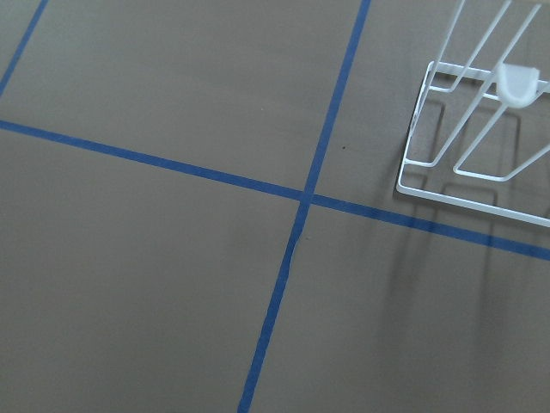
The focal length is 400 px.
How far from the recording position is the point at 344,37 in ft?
1.371

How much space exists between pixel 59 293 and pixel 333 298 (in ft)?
0.867

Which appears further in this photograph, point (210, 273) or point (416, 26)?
point (416, 26)

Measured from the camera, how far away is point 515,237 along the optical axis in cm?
33.5

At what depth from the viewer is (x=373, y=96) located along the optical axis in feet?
1.290

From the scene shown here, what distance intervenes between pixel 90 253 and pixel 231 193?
152 millimetres

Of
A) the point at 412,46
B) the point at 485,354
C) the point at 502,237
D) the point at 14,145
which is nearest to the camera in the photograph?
the point at 485,354

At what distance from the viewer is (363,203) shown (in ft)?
1.194

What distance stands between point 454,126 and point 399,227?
11.1 centimetres

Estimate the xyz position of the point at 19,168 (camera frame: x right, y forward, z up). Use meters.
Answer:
(-0.282, 0.436, 0.041)

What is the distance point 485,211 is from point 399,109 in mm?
123

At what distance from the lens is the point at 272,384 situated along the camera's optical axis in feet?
1.091

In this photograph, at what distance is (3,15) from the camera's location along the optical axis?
0.509m

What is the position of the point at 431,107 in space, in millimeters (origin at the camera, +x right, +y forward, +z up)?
(148, 378, 93)

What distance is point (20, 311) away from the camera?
38.8 cm

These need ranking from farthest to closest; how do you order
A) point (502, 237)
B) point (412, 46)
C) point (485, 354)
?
point (412, 46)
point (502, 237)
point (485, 354)

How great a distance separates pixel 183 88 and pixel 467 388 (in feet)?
1.274

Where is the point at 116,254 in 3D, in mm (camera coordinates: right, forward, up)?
(-156, 389, -48)

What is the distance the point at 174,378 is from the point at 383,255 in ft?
0.697

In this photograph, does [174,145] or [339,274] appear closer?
[339,274]

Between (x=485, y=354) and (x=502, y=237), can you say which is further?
(x=502, y=237)

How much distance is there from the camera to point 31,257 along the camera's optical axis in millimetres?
402

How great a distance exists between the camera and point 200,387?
0.341m
